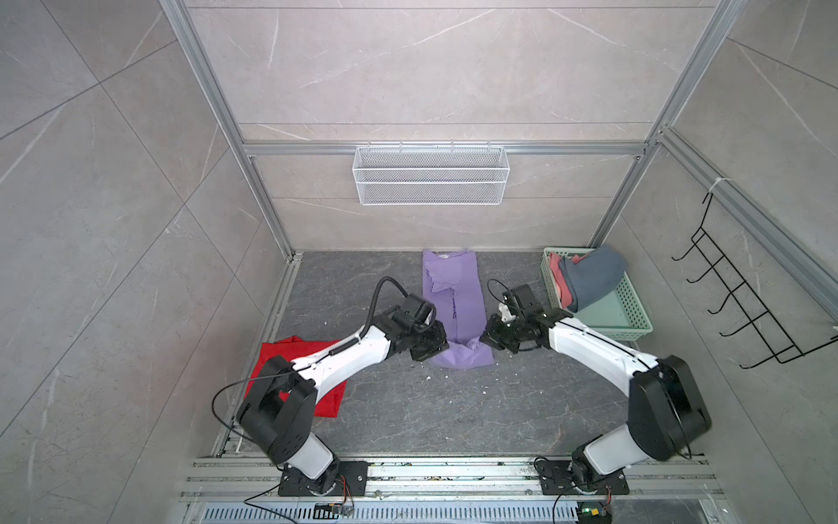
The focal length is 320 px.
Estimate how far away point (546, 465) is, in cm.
76.3
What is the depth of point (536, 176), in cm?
103.0
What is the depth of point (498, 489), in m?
0.742
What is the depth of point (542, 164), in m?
0.993
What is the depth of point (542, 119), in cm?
88.2
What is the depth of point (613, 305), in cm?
107.5
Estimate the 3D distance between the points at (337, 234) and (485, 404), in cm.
79.0
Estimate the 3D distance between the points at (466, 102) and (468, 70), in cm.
7.8
